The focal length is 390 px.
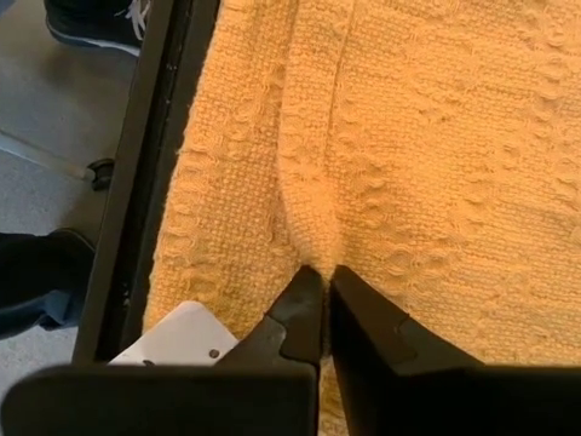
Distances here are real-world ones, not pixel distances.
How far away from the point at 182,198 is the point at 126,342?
1.81 inches

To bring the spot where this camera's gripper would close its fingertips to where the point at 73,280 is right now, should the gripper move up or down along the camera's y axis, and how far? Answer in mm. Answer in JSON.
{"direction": "down", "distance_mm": 68}

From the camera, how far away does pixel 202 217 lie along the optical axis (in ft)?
0.365

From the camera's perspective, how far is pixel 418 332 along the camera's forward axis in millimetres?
69

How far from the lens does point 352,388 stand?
8.2 centimetres

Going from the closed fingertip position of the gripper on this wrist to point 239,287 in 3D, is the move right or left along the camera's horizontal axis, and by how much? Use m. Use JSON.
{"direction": "left", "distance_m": 0.025}

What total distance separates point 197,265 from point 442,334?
0.074 meters

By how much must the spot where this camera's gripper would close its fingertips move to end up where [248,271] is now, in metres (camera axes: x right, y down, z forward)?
(-0.022, -0.003, 0.002)

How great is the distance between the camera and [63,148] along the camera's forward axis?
0.727 meters

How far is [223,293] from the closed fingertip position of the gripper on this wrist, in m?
0.029

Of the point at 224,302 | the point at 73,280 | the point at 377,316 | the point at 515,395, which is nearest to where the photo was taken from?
the point at 515,395

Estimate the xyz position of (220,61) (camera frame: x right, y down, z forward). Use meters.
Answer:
(-0.021, -0.046, 0.116)

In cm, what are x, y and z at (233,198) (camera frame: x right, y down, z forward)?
(-1.6, -0.6, 11.3)

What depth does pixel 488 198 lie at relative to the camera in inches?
4.77

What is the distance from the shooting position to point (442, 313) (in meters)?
0.116

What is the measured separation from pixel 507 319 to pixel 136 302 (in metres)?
0.111

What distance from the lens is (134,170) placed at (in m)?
0.116

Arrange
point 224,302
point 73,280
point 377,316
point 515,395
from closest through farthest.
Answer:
1. point 515,395
2. point 377,316
3. point 224,302
4. point 73,280

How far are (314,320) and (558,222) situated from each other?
0.095 m

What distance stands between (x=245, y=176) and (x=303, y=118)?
2.5 centimetres

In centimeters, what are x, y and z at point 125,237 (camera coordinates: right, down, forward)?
(-4.9, 0.6, 11.7)

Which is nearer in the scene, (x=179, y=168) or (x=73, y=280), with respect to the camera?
(x=179, y=168)

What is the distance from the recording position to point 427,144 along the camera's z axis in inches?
4.85

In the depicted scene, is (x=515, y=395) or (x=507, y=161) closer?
(x=515, y=395)

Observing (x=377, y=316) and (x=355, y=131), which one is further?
(x=355, y=131)

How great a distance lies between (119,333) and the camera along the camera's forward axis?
0.116 meters

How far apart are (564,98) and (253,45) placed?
0.333 ft
